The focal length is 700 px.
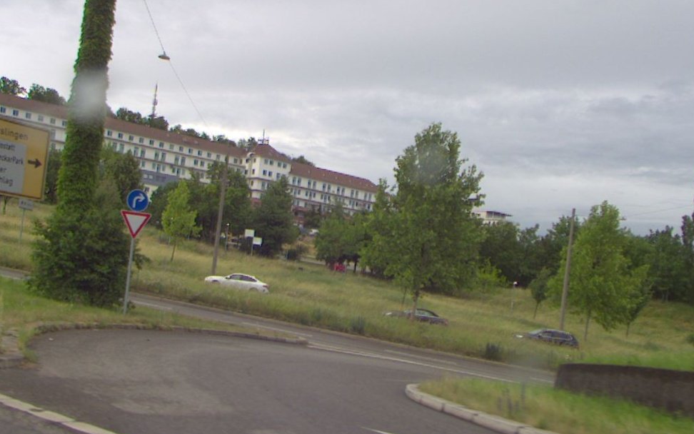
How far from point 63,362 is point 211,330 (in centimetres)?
1236

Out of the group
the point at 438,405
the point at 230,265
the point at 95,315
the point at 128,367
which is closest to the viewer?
the point at 128,367

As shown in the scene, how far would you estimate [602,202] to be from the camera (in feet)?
201

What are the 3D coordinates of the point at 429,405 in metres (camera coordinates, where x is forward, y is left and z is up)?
(11.47, -1.33, -2.96)

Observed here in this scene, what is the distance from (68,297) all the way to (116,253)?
185 cm

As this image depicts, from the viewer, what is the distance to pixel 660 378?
10315 mm

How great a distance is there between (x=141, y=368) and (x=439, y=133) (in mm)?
29713

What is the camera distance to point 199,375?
10.2 meters

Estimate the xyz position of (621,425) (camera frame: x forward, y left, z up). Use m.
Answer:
(9.13, -3.50, -2.57)

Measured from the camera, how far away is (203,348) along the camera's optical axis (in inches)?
601

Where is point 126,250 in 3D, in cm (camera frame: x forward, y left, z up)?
(2003, 641, -93)

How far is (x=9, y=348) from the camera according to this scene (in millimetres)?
8427

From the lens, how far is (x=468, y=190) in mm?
36252

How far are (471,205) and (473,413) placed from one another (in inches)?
1072

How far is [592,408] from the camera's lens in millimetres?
10337

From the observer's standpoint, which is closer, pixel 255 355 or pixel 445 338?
pixel 255 355

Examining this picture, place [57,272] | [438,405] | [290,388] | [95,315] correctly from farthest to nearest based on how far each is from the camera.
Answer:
[57,272] → [95,315] → [438,405] → [290,388]

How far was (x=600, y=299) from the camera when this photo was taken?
189 feet

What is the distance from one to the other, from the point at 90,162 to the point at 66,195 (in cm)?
115

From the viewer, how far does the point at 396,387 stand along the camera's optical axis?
1506 cm

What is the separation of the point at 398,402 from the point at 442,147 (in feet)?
87.1

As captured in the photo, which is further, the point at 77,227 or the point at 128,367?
the point at 77,227

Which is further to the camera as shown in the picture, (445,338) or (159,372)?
(445,338)
